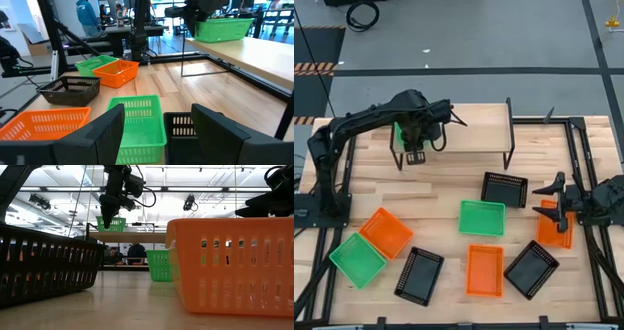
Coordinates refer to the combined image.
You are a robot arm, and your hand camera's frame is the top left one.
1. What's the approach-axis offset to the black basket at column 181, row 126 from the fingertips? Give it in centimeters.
~14.7 centimeters.
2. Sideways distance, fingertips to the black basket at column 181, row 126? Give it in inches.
Right 2.3 inches.
